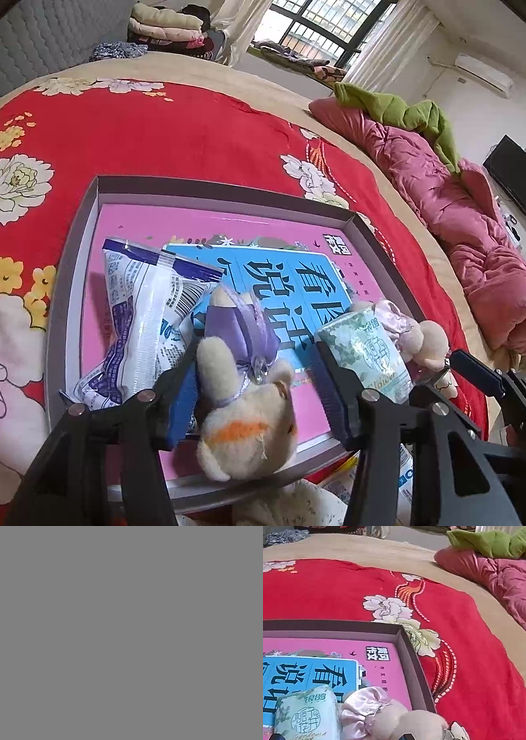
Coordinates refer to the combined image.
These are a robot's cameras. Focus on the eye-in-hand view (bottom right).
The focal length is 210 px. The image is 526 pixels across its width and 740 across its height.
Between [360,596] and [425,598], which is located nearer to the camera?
[360,596]

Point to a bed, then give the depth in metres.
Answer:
(333, 594), 0.428 metres

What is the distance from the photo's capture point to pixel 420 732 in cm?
13.7

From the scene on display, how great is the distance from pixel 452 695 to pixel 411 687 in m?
0.063

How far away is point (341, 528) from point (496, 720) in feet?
5.983

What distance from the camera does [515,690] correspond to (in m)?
0.290

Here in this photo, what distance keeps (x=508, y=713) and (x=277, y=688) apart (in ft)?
1.011

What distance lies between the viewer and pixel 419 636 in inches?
13.85

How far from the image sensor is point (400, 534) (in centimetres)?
257.6

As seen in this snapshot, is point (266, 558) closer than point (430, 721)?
No

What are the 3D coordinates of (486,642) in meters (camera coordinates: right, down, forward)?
(0.195, 0.010, 0.403)

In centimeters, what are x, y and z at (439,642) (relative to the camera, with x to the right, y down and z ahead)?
(7.7, 1.4, 34.7)

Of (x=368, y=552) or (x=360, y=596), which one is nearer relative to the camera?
(x=360, y=596)

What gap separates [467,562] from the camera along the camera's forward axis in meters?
0.914

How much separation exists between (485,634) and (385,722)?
0.369m

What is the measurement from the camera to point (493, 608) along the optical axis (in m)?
0.679

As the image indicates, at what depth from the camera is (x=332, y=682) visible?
0.223 meters

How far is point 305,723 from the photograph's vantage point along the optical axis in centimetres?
13.4
